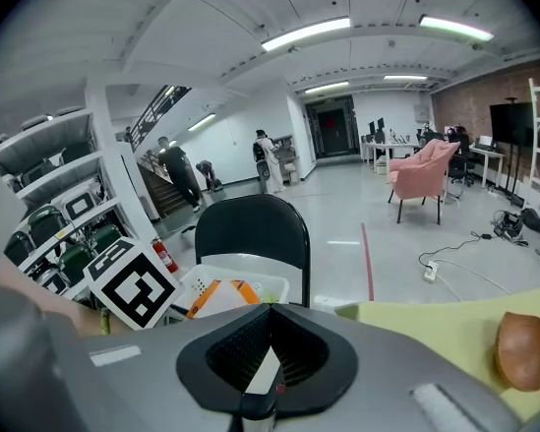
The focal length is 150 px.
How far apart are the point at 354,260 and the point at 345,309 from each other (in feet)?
2.54

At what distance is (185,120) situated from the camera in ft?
12.97

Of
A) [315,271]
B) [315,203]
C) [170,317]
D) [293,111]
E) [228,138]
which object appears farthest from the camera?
[228,138]

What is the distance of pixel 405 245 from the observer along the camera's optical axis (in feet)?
3.31

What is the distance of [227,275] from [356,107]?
6.14 m

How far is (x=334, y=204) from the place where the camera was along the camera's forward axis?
2.16 metres

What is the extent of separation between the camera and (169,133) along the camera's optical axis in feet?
14.05

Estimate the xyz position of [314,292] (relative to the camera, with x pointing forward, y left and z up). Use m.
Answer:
(0.920, -0.306, -0.524)

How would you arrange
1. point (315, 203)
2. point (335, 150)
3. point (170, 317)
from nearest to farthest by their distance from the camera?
point (170, 317), point (315, 203), point (335, 150)

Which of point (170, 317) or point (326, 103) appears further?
point (326, 103)

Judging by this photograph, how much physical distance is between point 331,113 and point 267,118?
2699 mm

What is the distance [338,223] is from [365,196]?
0.96m

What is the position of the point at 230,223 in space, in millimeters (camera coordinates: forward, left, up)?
(467, 126, -24)

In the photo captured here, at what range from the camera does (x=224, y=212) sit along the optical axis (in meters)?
0.47

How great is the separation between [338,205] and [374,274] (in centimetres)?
134.7

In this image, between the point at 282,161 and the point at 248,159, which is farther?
the point at 248,159

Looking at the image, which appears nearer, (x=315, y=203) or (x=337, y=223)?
(x=337, y=223)

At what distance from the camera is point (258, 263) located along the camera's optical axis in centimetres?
138.2

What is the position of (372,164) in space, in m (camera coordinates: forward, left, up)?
(4.098, -3.214, 1.681)

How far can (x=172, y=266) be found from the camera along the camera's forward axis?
153.3cm

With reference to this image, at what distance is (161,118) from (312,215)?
188.48 inches

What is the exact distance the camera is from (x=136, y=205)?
1.34 meters

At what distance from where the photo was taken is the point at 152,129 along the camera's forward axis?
12.206ft
